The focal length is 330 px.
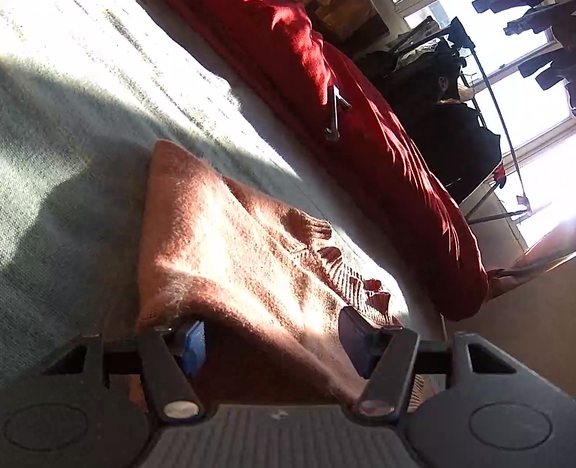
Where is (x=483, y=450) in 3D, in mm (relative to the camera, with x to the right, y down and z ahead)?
(38, 41, 44)

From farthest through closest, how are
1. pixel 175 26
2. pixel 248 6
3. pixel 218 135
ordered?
pixel 248 6 → pixel 175 26 → pixel 218 135

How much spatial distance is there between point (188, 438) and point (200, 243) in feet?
0.417

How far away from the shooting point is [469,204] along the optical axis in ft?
7.783

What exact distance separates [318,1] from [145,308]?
5.091 feet

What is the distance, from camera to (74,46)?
187 millimetres

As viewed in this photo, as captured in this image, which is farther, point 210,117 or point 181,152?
point 210,117

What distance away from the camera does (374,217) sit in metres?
0.647

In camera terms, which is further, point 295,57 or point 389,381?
point 295,57

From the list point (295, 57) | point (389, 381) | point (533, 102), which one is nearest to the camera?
point (389, 381)

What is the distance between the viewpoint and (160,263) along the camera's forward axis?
13.9 cm

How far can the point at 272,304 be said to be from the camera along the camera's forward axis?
0.744 ft

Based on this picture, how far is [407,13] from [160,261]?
2.340 meters

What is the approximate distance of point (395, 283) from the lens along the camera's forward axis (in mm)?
557

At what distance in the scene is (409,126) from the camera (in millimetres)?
1277

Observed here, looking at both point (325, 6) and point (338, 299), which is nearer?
point (338, 299)

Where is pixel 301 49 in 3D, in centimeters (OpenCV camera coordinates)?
(2.3, -30.0, 48.1)

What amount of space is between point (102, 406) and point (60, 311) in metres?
0.088

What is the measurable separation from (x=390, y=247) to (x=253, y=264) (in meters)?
0.491

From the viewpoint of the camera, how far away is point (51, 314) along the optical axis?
0.374 ft

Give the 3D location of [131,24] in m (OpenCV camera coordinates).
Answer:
(-0.163, -0.222, 0.269)

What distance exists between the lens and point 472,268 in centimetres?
83.5

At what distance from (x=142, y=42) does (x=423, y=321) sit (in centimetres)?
69.0
